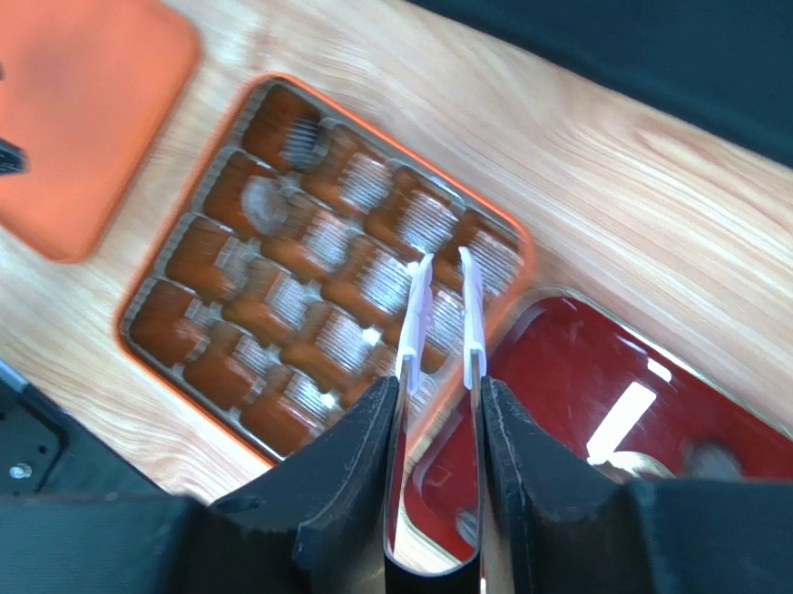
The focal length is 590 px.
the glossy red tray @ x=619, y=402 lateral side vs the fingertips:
right
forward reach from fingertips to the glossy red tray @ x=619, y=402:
9.8cm
